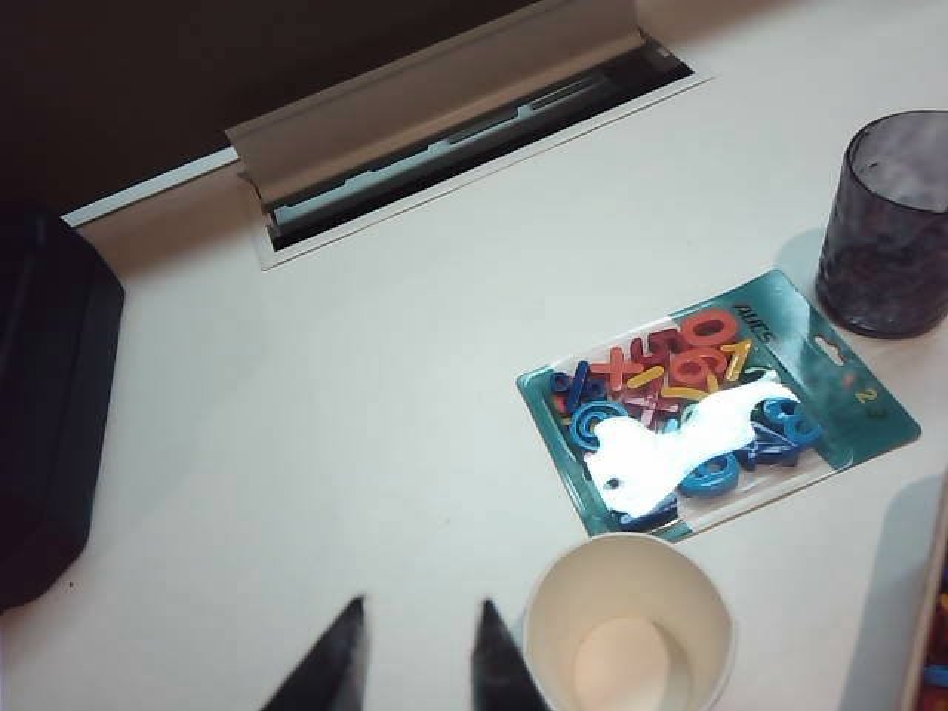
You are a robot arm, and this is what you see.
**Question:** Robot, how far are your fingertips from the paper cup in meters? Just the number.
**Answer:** 0.25

